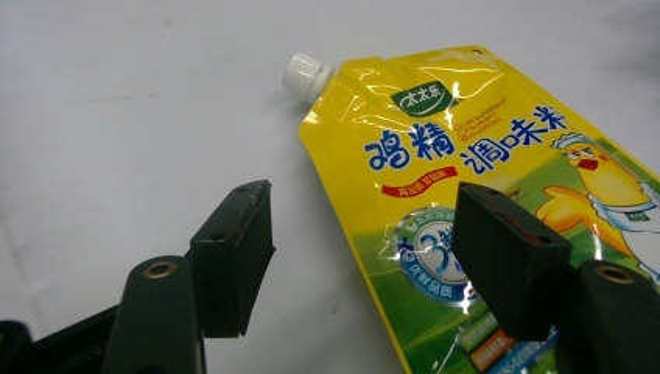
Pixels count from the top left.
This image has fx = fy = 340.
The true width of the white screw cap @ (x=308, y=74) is 2 cm.
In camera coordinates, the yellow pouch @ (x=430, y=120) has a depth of 18 cm.
